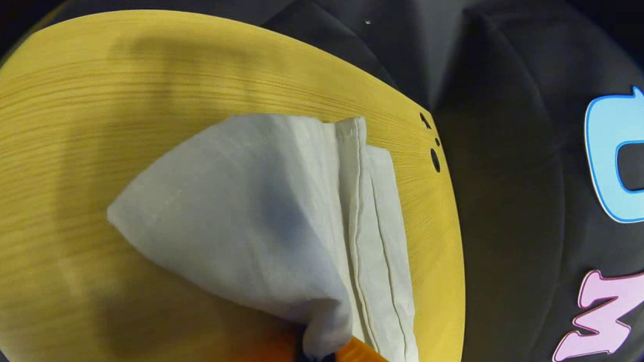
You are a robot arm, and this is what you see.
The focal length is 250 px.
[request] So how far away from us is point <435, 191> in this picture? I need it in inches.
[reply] 17.4
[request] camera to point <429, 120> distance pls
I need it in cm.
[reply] 57.3
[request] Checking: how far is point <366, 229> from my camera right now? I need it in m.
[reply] 0.203
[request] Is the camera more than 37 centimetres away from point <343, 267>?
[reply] Nope.
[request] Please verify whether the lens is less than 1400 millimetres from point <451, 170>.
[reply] Yep.
